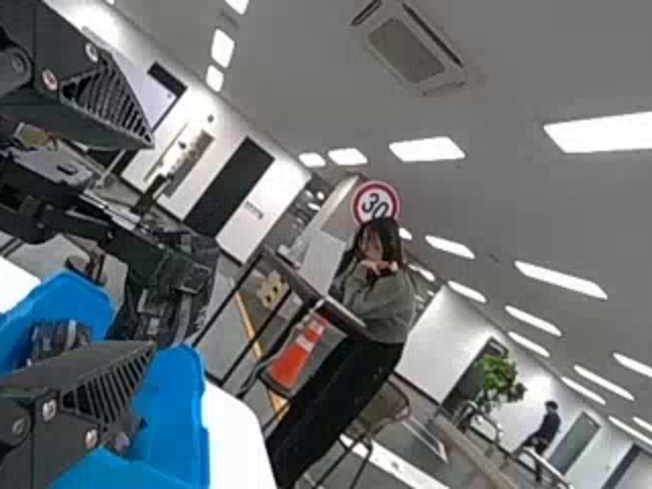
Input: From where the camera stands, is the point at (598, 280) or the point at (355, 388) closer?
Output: point at (355, 388)
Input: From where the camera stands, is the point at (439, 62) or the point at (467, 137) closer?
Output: point at (439, 62)
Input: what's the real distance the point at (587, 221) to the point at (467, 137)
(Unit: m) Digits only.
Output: 1.19
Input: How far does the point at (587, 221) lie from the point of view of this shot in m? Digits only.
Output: 3.73
